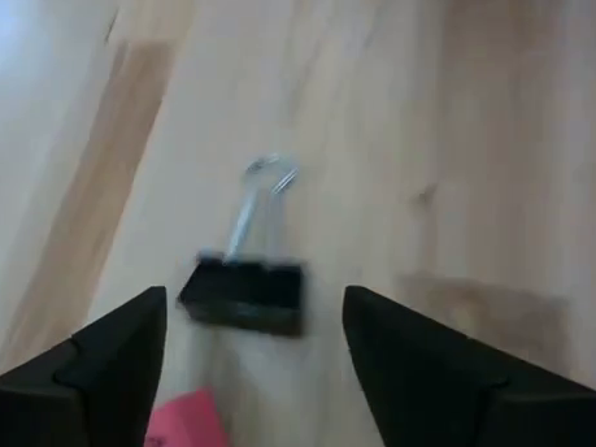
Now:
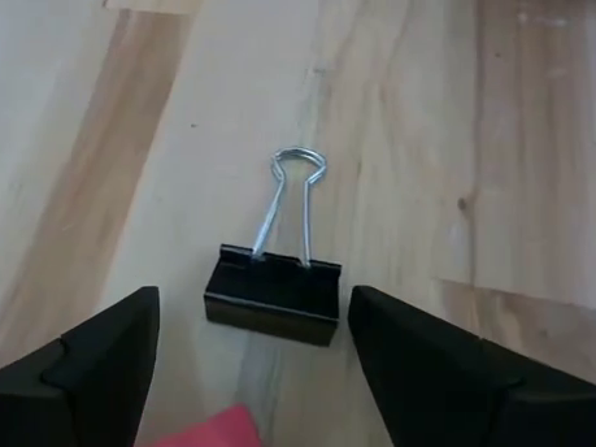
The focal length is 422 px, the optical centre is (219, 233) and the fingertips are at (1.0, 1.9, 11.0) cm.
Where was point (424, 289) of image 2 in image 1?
[382, 281]
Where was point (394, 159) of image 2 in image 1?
[356, 160]
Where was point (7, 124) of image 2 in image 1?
[28, 150]
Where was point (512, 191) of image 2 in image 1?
[472, 184]
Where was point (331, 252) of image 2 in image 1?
[296, 252]
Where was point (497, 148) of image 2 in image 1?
[458, 142]
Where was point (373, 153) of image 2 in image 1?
[336, 156]
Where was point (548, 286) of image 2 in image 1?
[505, 275]
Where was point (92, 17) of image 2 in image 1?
[97, 53]
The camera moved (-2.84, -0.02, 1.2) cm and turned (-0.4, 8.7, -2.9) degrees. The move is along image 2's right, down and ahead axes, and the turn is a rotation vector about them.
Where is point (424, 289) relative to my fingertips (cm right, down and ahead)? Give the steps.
In image 1: (382, 281)
Lens distortion: small
With the camera's turn undone = (382, 281) rotated by (0.4, -8.7, 2.9) degrees = (309, 282)
Disparity in x = 309 - 424 = -115 px
Pixels from centre = 309 - 219 = 90 px
Depth = (focal length · move right - pixels from centre · move ahead) / disparity = (422 · (-2.84) - 90 · 1.2) / (-115) = (-1198.48 - 108) / (-115) = -1306.48 / (-115) = 11.4 cm
Right of the camera = (x - centre x) · depth / focal length = (424 - 219) · 11.4 / 422 = 5.5 cm
Down from the camera = (y - centre y) · depth / focal length = (289 - 233) · 11.4 / 422 = 1.5 cm
Offset = (right, down, depth) - fingertips = (5.5, 1.5, 11.4) - (1.0, 1.9, 11.0) = (4.5, -0.4, 0.4) cm
Would the fingertips close on that exact spot? maybe
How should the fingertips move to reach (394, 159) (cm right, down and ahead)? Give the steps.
In image 1: (356, 160)
Lens distortion: small
With the camera's turn undone = (356, 160) rotated by (0.4, -8.7, 2.9) degrees = (292, 165)
Disparity in x = 292 - 394 = -102 px
Pixels from centre = 292 - 219 = 73 px
Depth = (focal length · move right - pixels from centre · move ahead) / disparity = (422 · (-2.84) - 73 · 1.2) / (-102) = (-1198.48 - 87.6) / (-102) = -1286.08 / (-102) = 12.6 cm
Right of the camera = (x - centre x) · depth / focal length = (394 - 219) · 12.6 / 422 = 5.2 cm
Down from the camera = (y - centre y) · depth / focal length = (159 - 233) · 12.6 / 422 = -2.2 cm
Offset = (right, down, depth) - fingertips = (5.2, -2.2, 12.6) - (1.0, 1.9, 11.0) = (4.2, -4.1, 1.6) cm
Would the fingertips close on that exact spot? no
